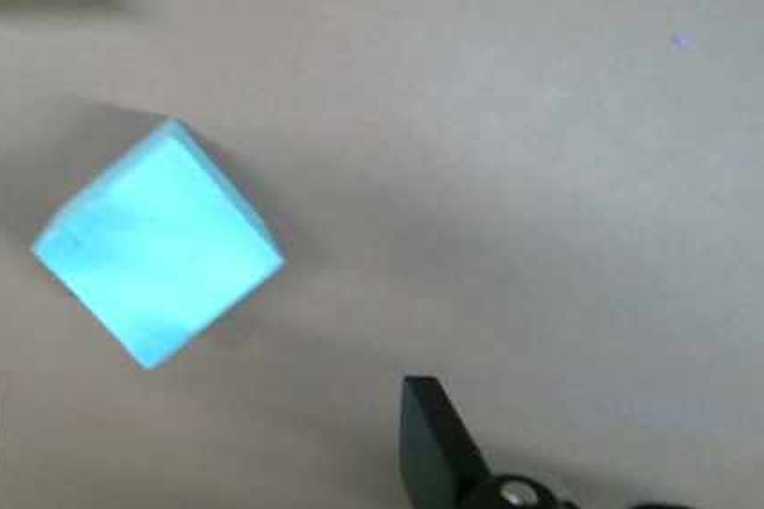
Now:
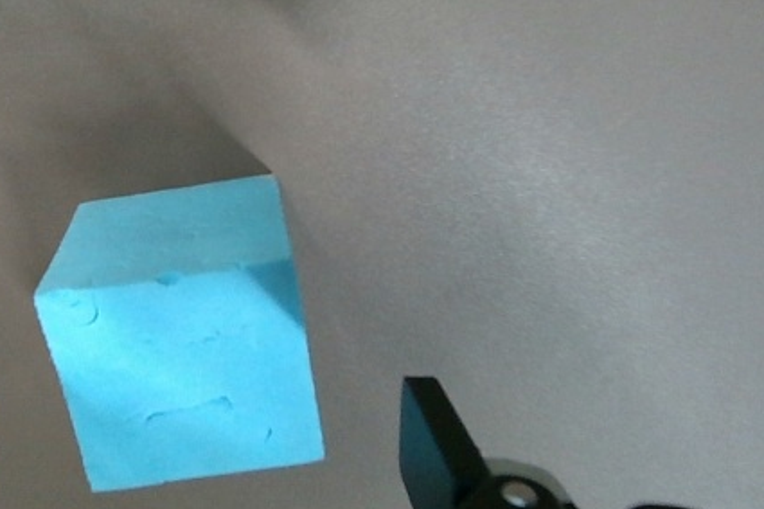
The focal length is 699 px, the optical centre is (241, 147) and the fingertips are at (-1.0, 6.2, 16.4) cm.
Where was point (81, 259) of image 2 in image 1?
[56, 216]
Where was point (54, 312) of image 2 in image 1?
[53, 253]
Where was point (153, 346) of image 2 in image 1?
[126, 242]
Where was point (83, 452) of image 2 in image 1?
[124, 343]
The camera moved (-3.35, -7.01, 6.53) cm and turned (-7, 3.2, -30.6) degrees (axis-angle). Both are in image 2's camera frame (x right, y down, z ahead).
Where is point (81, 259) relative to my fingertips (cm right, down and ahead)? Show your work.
In image 1: (56, 216)
Lens distortion: small
Without the rotation = (56, 216) rotated by (7, -3.2, 30.6) degrees = (27, 19)
Shift in y = 19 - 259 = -240 px
Pixels from centre = 19 - 147 = -128 px
Depth = (focal length * move down - pixels from centre * move ahead) / shift = (699 * (-7.01) - (-128) * 6.53) / (-240) = (-4899.99 - (-835.84)) / (-240) = -4064.15 / (-240) = 16.9 cm
Right of the camera = (x - centre x) * depth / focal length = (81 - 241) * 16.9 / 699 = -3.9 cm
Down from the camera = (y - centre y) * depth / focal length = (259 - 147) * 16.9 / 699 = 2.7 cm
From the fingertips = (right, down, depth) - fingertips = (-3.9, 2.7, 16.9) - (-1.0, 6.2, 16.4) = (-2.9, -3.5, 0.5) cm
Between the fingers? no
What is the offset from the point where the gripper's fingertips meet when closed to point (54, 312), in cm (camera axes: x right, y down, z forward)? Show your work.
In image 1: (53, 253)
Lens distortion: small
Without the rotation = (53, 253) rotated by (7, -3.2, 30.6) degrees = (7, 50)
Shift in y = 50 - 312 = -262 px
Pixels from centre = 50 - 147 = -97 px
Depth = (focal length * move down - pixels from centre * move ahead) / shift = (699 * (-7.01) - (-97) * 6.53) / (-262) = (-4899.99 - (-633.41)) / (-262) = -4266.58 / (-262) = 16.3 cm
Right of the camera = (x - centre x) * depth / focal length = (54 - 241) * 16.3 / 699 = -4.4 cm
Down from the camera = (y - centre y) * depth / focal length = (312 - 147) * 16.3 / 699 = 3.8 cm
From the fingertips = (right, down, depth) - fingertips = (-4.4, 3.8, 16.3) - (-1.0, 6.2, 16.4) = (-3.4, -2.4, -0.1) cm
Between the fingers? no
